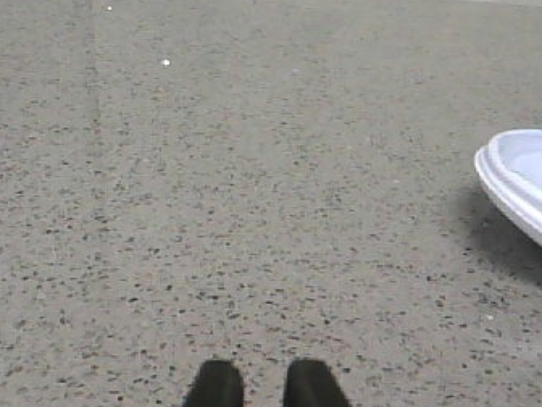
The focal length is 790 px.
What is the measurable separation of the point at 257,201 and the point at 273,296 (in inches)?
2.49

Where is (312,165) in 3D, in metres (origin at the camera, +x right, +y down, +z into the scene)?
(0.018, -0.016, 0.344)

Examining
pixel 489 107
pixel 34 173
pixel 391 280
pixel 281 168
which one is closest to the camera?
pixel 391 280

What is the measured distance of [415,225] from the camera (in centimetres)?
30.6

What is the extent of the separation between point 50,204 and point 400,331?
0.456 feet

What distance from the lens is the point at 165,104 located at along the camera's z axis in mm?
393

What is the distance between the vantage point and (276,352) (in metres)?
0.234

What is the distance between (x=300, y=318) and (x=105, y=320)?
60 millimetres

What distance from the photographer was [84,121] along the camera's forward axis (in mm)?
366

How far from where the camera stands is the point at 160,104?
39.2 cm

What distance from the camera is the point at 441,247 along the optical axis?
292 millimetres

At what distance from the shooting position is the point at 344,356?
0.235m

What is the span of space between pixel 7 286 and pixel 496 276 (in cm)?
16.4

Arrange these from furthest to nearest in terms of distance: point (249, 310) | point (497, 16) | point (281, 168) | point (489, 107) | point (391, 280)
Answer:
point (497, 16) > point (489, 107) > point (281, 168) > point (391, 280) > point (249, 310)

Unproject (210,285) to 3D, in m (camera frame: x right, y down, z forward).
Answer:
(-0.020, 0.027, 0.261)

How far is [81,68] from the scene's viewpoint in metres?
0.426

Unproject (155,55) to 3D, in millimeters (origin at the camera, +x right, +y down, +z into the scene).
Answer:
(-66, -85, 455)

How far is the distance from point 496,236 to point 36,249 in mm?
169

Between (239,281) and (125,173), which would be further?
(125,173)

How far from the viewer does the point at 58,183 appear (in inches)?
12.37

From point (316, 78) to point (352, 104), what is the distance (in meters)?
0.038

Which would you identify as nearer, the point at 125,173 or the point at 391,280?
the point at 391,280

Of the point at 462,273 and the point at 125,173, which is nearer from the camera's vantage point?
the point at 462,273
